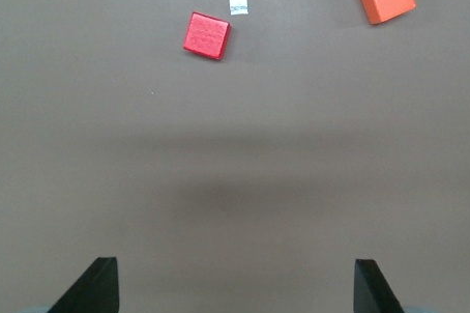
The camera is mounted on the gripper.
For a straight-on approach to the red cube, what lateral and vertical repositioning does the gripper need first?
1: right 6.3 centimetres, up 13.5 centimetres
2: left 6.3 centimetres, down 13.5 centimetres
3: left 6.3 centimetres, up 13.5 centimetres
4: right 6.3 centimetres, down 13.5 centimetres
3
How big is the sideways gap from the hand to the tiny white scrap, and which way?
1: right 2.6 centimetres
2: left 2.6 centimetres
2
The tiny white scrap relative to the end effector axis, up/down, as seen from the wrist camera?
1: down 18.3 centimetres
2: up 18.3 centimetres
2
